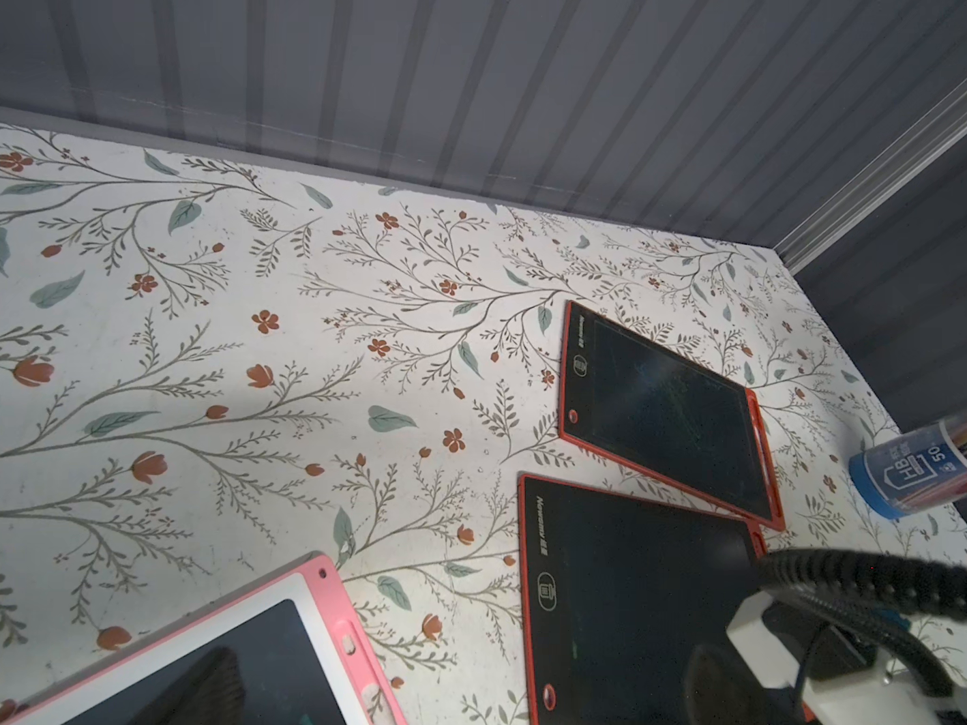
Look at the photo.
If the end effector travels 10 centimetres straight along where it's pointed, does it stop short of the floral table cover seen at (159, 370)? Yes.
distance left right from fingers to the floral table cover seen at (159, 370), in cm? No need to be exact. 17 centimetres to the left.
